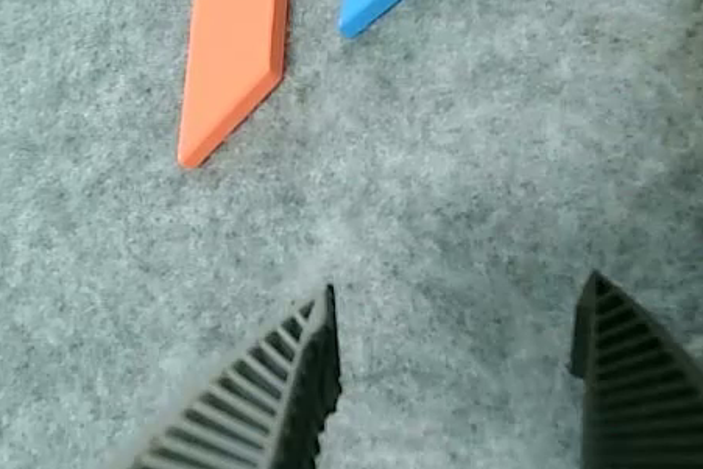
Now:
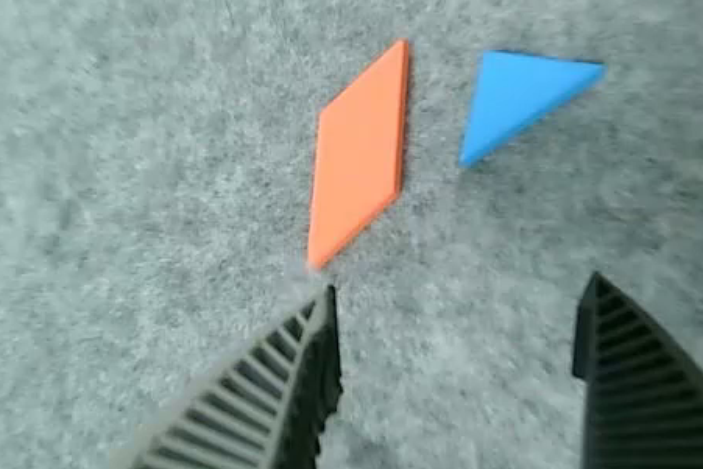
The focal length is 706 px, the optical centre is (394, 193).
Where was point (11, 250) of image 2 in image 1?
out of view
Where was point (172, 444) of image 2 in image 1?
on the gripper
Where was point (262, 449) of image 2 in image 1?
on the gripper
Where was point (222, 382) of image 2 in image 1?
on the gripper
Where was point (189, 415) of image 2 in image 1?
on the gripper
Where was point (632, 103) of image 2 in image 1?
out of view
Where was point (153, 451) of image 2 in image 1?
on the gripper
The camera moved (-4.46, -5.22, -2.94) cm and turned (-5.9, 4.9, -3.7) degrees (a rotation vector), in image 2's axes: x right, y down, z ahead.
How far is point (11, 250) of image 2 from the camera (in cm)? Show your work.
In image 1: out of view, so can't triangulate
Depth by eye ≈ 23.6 cm
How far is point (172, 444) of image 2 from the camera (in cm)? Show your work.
In image 1: it moves with the camera, so can't triangulate
Depth by eye ≈ 8.7 cm
